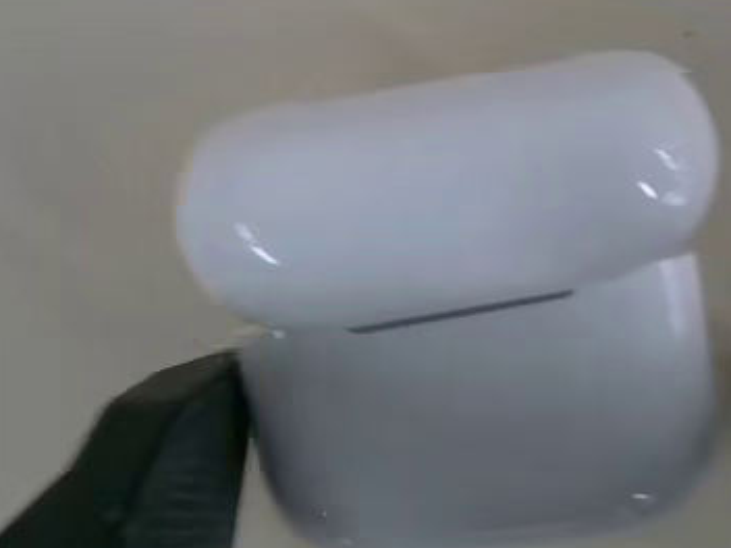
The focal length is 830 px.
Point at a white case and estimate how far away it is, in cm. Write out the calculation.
Pixel: (462, 306)
Endpoints: (430, 84), (507, 547)
Apparent size = sqrt((507 - 430)^2 + (547 - 84)^2) = 469 px
True size ≈ 4.8 cm
Depth = focal length * true size / apparent size = 830 * 4.8 / 469 = 8.5 cm
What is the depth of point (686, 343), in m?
0.085
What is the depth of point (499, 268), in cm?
7.5
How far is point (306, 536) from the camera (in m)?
0.091
